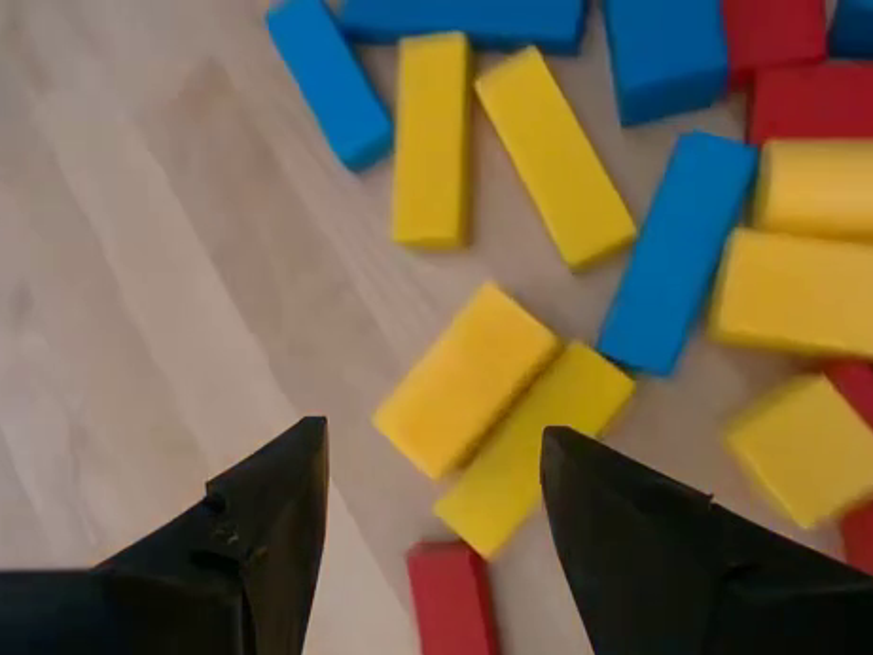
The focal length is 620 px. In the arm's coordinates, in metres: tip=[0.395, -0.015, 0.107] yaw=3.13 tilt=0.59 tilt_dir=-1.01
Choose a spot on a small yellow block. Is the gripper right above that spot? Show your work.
Small yellow block: at (576, 396)
Where the gripper would land: (528, 444)
Offset right in the picture ≈ 0.016 m
Offset up in the picture ≈ 0.015 m
Picture right, in the arm's axes = (cos(yaw), sin(yaw)) = (cos(3.13), sin(3.13)) = (-1.000, 0.012)
Picture up, in the arm's axes = (-sin(yaw), cos(yaw)) = (-0.012, -1.000)
Move = offset right × picture right + offset up × picture up = 0.016 × (-1.000, 0.012) + 0.015 × (-0.012, -1.000) = (-0.016, -0.015) m
Target = tip + move = (0.395, -0.015) + (-0.016, -0.015) = (0.379, -0.030) m
Distance to move = √((-0.016)² + (-0.015)²) = 0.022 m
Lined up (within 0.02 m)? 0.022 ≥ 0.02, so no
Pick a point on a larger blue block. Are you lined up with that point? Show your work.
Larger blue block: at (317, 53)
Where the gripper would land: (528, 444)
Offset right in the picture ≈ -0.076 m
Offset up in the picture ≈ 0.151 m
Picture right, in the arm's axes = (cos(yaw), sin(yaw)) = (cos(3.13), sin(3.13)) = (-1.000, 0.012)
Picture up, in the arm's axes = (-sin(yaw), cos(yaw)) = (-0.012, -1.000)
Move = offset right × picture right + offset up × picture up = -0.076 × (-1.000, 0.012) + 0.151 × (-0.012, -1.000) = (0.074, -0.152) m
Target = tip + move = (0.395, -0.015) + (0.074, -0.152) = (0.469, -0.167) m
Distance to move = √(0.074² + (-0.152)²) = 0.169 m
Lined up (within 0.02 m)? 0.169 ≥ 0.02, so no
